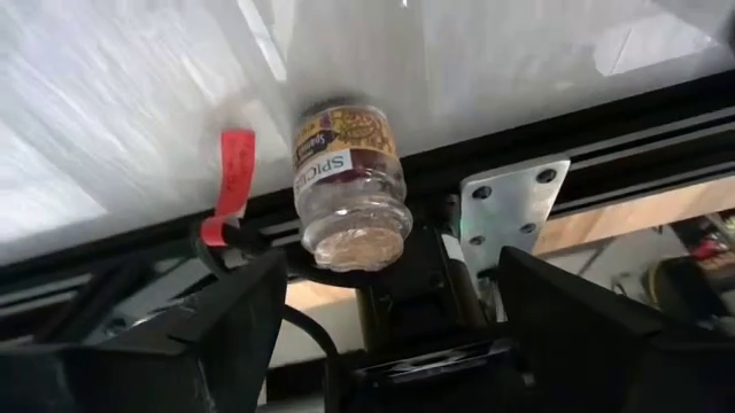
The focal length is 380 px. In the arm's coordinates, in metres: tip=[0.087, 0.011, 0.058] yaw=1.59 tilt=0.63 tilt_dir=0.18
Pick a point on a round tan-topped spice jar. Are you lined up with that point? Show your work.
Round tan-topped spice jar: pixel (349, 188)
Where the gripper would land if lowered straight down: (380, 158)
Offset right in the image ≈ -0.013 m
Offset up in the image ≈ 0.002 m
Image right, in the arm's axes = (cos(yaw), sin(yaw)) = (cos(1.59), sin(1.59)) = (-0.019, 1.000)
Image up, in the arm's axes = (-sin(yaw), cos(yaw)) = (-1.000, -0.019)
Move = offset right × image right + offset up × image up = -0.013 × (-0.019, 1.000) + 0.002 × (-1.000, -0.019) = (-0.002, -0.013) m
Target = tip + move = (0.087, 0.011) + (-0.002, -0.013) = (0.085, -0.002) m
Distance to move = √((-0.002)² + (-0.013)²) = 0.013 m
Lined up (within 0.02 m)? 0.013 < 0.02, so yes
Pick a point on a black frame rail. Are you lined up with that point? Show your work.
Black frame rail: pixel (551, 126)
Where the gripper would land if lowered straight down: (380, 158)
Offset right in the image ≈ 0.086 m
Offset up in the image ≈ -0.024 m (measured parallel to the ground, though from here the point appears above the landing spot)
Image right, in the arm's axes = (cos(yaw), sin(yaw)) = (cos(1.59), sin(1.59)) = (-0.019, 1.000)
Image up, in the arm's axes = (-sin(yaw), cos(yaw)) = (-1.000, -0.019)
Move = offset right × image right + offset up × image up = 0.086 × (-0.019, 1.000) + (-0.024) × (-1.000, -0.019) = (0.022, 0.086) m
Target = tip + move = (0.087, 0.011) + (0.022, 0.086) = (0.109, 0.097) m
Distance to move = √(0.022² + 0.086²) = 0.089 m
Lined up (within 0.02 m)? 0.089 ≥ 0.02, so no
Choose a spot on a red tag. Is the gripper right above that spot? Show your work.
Red tag: pixel (230, 182)
Where the gripper would land if lowered straight down: (380, 158)
Offset right in the image ≈ -0.059 m
Offset up in the image ≈ -0.020 m
Image right, in the arm's axes = (cos(yaw), sin(yaw)) = (cos(1.59), sin(1.59)) = (-0.019, 1.000)
Image up, in the arm's axes = (-sin(yaw), cos(yaw)) = (-1.000, -0.019)
Move = offset right × image right + offset up × image up = -0.059 × (-0.019, 1.000) + (-0.020) × (-1.000, -0.019) = (0.021, -0.059) m
Target = tip + move = (0.087, 0.011) + (0.021, -0.059) = (0.108, -0.048) m
Distance to move = √(0.021² + (-0.059)²) = 0.063 m
Lined up (within 0.02 m)? 0.063 ≥ 0.02, so no
